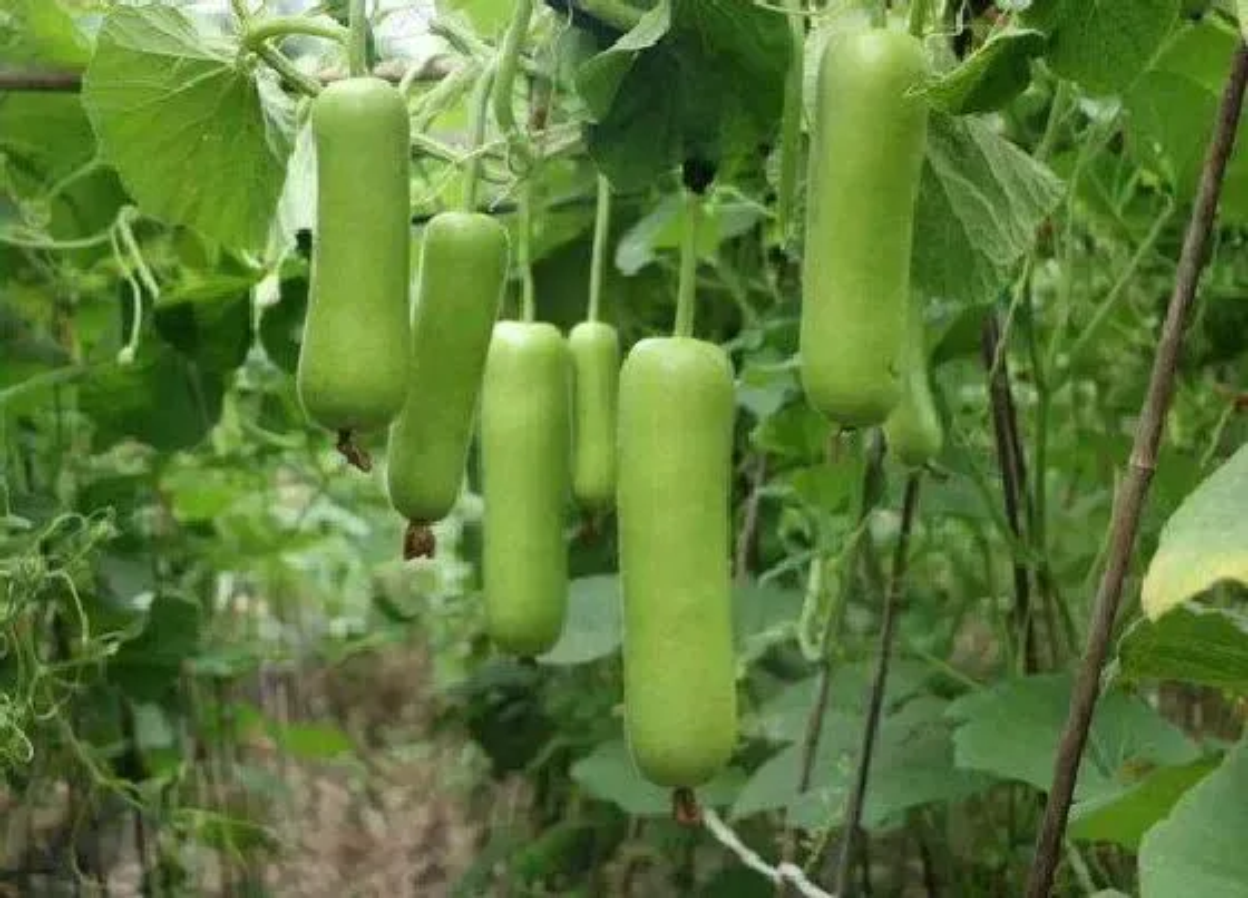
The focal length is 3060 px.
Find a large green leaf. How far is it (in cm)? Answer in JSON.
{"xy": [188, 125], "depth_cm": 246.6}
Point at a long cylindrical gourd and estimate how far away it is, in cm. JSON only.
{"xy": [676, 560], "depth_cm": 205.0}
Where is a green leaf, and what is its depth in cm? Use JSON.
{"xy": [1039, 723], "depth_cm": 293.4}
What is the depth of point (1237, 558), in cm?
186.0
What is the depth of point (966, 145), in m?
2.303
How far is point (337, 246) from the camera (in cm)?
203.5
